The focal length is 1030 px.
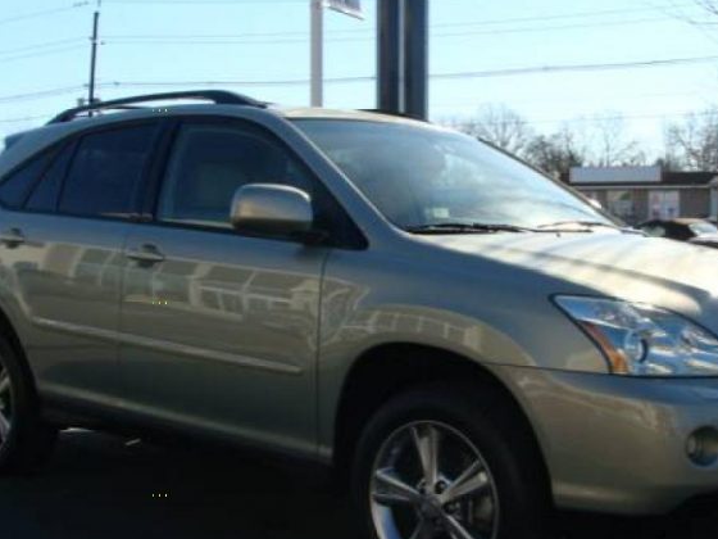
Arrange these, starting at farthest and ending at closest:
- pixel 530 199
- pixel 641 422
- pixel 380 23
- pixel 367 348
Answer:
pixel 380 23 → pixel 530 199 → pixel 367 348 → pixel 641 422

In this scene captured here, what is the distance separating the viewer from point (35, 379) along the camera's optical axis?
5.33 m

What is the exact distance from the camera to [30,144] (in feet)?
18.8

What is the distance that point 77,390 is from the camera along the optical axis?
16.5ft

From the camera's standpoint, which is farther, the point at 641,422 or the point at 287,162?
the point at 287,162

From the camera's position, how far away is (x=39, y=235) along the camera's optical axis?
5.28 metres

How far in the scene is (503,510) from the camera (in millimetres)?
3415

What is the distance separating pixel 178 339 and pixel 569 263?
5.77ft

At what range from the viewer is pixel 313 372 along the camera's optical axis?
13.0 ft

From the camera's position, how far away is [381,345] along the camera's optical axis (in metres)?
3.77

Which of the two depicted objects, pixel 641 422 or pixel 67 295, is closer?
pixel 641 422

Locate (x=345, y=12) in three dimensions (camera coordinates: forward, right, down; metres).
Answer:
(10.78, -0.14, -2.69)

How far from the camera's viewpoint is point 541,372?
3.36 m

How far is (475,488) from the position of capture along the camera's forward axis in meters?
3.55

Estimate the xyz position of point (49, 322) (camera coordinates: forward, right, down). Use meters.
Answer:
(5.14, -1.51, 0.26)

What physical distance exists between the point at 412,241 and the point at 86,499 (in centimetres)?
233

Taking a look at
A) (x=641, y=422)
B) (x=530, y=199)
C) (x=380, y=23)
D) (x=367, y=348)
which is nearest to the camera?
(x=641, y=422)

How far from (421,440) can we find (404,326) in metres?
0.41

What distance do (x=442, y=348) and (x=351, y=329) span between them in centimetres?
40

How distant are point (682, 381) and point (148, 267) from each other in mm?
2410

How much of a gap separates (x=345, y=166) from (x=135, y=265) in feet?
3.61

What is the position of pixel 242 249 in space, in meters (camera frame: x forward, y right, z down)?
(4.27, -0.47, -0.08)

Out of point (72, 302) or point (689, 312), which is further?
point (72, 302)
